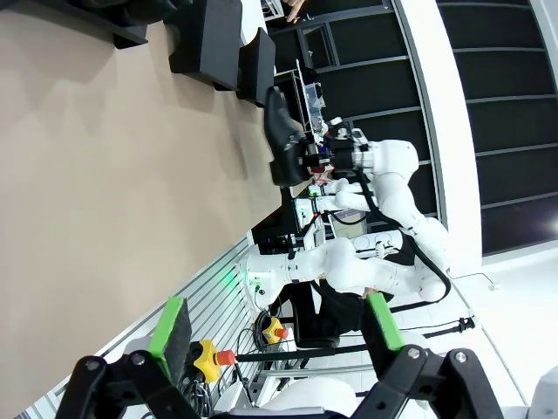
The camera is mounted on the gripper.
- Distance from camera: which is greater, the shoes @ <283, 144> or the point at <196, 357>?
- The shoes @ <283, 144>.
- In terms of distance to the camera, which is greater: the point at <449, 72> or the point at <111, 381>?
- The point at <449, 72>.
- For this image, is the camera closer to the point at <483, 65> or not, when compared with the point at <146, 37>? Write 1 for yes and 0 for no.
- 0
- Need to know if the point at <433, 44> is further from the camera than the point at <314, 72>. Write 1 for yes and 0 for no.
- 0
- Estimate the true distance between the shoes @ <283, 144> and the point at <449, 72>.
- Approximately 395 cm.
